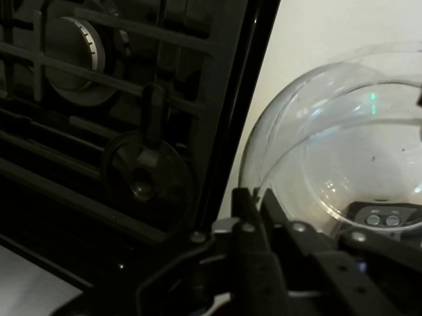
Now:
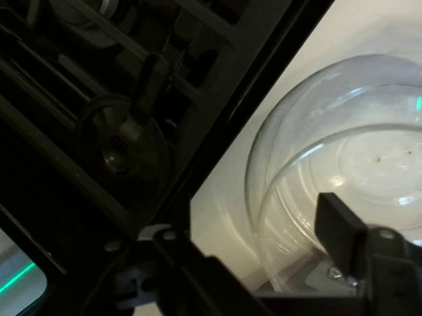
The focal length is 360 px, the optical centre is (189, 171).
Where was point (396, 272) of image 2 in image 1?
on the gripper
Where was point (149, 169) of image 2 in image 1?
[174, 187]
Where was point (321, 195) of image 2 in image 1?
moved
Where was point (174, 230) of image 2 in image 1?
on the gripper
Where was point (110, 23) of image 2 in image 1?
[104, 75]
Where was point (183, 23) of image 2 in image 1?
[164, 56]
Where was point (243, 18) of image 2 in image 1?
[212, 32]
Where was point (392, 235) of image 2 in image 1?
on the gripper
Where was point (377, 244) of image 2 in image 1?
on the gripper
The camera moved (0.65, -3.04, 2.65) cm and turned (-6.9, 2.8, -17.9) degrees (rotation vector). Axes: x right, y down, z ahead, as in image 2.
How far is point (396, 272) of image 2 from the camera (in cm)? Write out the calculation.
In image 1: it moves with the camera, so can't triangulate
Depth ≈ 9.6 cm
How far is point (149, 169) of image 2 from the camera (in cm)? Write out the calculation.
In image 1: (174, 187)
Lens distortion: small
Corrected for the turn = (174, 187) rotated by (6.9, -2.8, 17.9) degrees = (159, 136)
Shift in y = 136 − 169 = -33 px
Pixels from centre = 136 − 171 = -35 px
Depth = (focal length × move down − pixels from centre × move ahead) / shift = (360 × (-3.04) − (-35) × 2.65) / (-33) = (-1094.4 − (-92.75)) / (-33) = -1001.65 / (-33) = 30.4 cm
